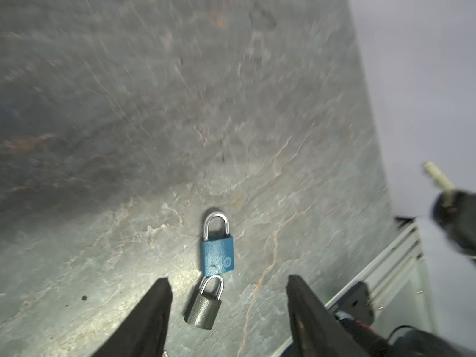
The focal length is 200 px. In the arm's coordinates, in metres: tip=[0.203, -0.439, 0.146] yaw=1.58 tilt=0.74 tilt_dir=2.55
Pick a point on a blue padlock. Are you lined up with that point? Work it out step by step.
Blue padlock: pixel (217, 248)
Going straight down, the gripper lands at: (165, 243)
Offset right in the image ~ 0.053 m
Offset up in the image ~ -0.008 m
Image right, in the arm's axes = (cos(yaw), sin(yaw)) = (cos(1.58), sin(1.58)) = (-0.009, 1.000)
Image up, in the arm's axes = (-sin(yaw), cos(yaw)) = (-1.000, -0.009)
Move = offset right * image right + offset up * image up = 0.053 * (-0.009, 1.000) + (-0.008) * (-1.000, -0.009) = (0.008, 0.053) m
New position = tip + move = (0.203, -0.439) + (0.008, 0.053) = (0.211, -0.386) m
Distance to move = sqrt(0.008**2 + 0.053**2) = 0.054 m
Lined up (within 0.02 m)? 0.054 >= 0.02, so no
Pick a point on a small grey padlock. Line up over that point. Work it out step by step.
Small grey padlock: pixel (201, 314)
Going straight down, the gripper lands at: (165, 243)
Offset right in the image ~ 0.036 m
Offset up in the image ~ -0.069 m
Image right, in the arm's axes = (cos(yaw), sin(yaw)) = (cos(1.58), sin(1.58)) = (-0.009, 1.000)
Image up, in the arm's axes = (-sin(yaw), cos(yaw)) = (-1.000, -0.009)
Move = offset right * image right + offset up * image up = 0.036 * (-0.009, 1.000) + (-0.069) * (-1.000, -0.009) = (0.069, 0.037) m
New position = tip + move = (0.203, -0.439) + (0.069, 0.037) = (0.272, -0.402) m
Distance to move = sqrt(0.069**2 + 0.037**2) = 0.078 m
Already lined up (within 0.02 m)? 0.078 >= 0.02, so no
